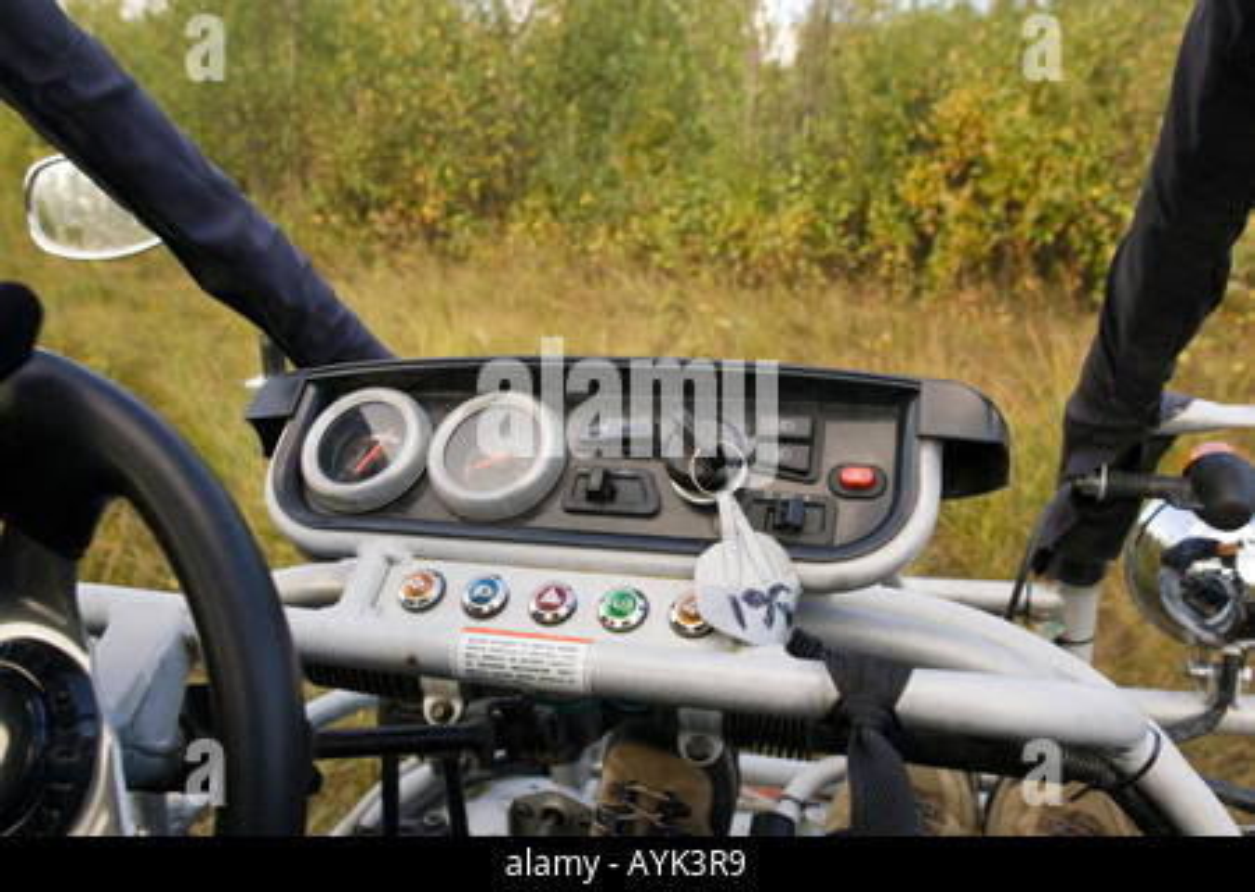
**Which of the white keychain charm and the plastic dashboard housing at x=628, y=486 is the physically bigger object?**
The plastic dashboard housing.

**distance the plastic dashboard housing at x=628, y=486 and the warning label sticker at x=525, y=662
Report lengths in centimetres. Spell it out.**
Twelve centimetres.

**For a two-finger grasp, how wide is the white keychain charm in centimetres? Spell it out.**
Four centimetres.

